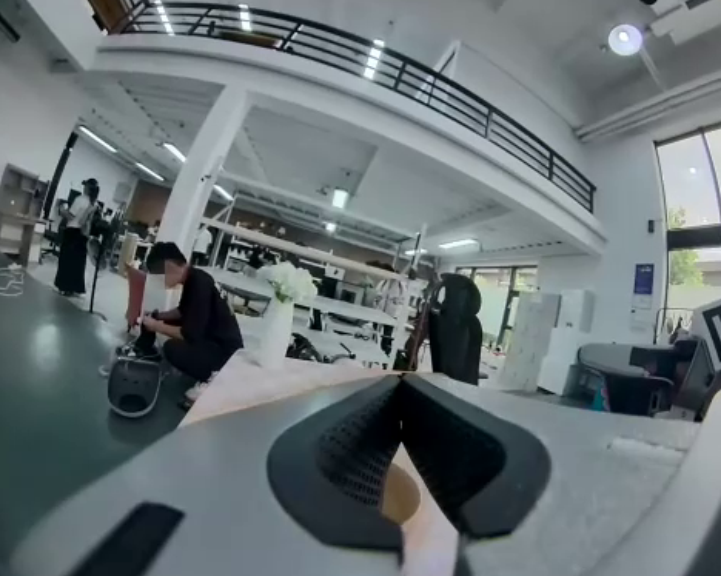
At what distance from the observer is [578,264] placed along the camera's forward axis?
3.000 m

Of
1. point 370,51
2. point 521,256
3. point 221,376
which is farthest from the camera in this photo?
point 521,256

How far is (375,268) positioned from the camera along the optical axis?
202.0 cm

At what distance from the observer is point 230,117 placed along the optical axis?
63.90 inches

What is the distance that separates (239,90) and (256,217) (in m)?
4.510

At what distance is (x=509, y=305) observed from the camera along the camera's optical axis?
4506 mm

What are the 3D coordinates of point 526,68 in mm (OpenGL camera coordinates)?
(2677, 3688, -2271)

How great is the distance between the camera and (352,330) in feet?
8.754

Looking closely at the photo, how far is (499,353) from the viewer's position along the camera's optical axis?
432.8cm

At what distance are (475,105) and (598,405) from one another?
4.120 m

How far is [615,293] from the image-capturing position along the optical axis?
232.9 cm

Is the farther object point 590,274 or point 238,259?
point 238,259

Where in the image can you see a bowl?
(396, 493)

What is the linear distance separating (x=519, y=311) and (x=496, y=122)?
3.292 metres

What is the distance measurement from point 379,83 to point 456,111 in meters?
1.002

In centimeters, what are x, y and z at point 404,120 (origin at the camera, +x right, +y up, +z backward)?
(37.7, 159.6, -186.1)

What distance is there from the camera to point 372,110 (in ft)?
5.917

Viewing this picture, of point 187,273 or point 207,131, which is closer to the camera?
point 187,273
